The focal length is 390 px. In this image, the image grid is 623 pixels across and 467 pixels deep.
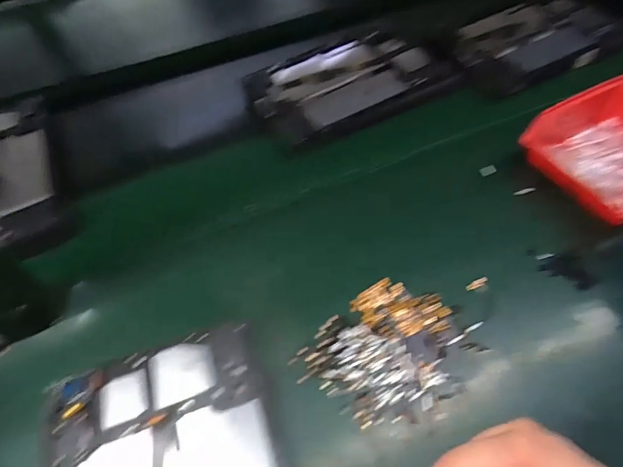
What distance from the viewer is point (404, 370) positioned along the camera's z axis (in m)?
0.317

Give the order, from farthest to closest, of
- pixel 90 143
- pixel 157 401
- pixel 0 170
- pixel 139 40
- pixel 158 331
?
pixel 139 40
pixel 90 143
pixel 0 170
pixel 158 331
pixel 157 401

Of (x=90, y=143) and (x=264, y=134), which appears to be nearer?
(x=264, y=134)

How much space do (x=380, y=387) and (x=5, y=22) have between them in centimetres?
93.4

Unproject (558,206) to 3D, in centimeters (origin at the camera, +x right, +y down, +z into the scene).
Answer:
(24.5, -2.6, 39.1)

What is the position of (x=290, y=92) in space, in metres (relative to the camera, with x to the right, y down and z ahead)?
(-0.026, -0.181, 0.504)

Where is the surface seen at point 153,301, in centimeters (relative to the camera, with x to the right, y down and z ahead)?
(-17.0, 7.2, 42.3)

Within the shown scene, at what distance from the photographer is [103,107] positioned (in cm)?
56.0

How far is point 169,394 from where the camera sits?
0.297 m

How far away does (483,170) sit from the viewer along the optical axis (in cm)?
43.7

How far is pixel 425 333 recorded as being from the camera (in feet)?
1.089

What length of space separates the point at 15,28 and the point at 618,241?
1.011 meters

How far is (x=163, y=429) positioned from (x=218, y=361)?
0.059 meters

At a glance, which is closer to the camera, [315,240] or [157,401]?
[157,401]

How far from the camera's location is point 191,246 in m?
0.460

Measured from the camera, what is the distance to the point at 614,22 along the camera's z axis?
0.545 m

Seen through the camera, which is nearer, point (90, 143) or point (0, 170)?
point (0, 170)

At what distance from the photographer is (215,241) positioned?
1.568ft

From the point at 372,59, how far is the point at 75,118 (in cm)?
41.4

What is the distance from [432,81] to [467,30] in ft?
0.463

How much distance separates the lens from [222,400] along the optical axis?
291 mm

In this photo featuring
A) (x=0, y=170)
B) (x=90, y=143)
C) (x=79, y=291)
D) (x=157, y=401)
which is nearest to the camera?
(x=157, y=401)

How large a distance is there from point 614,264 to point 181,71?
23.28 inches
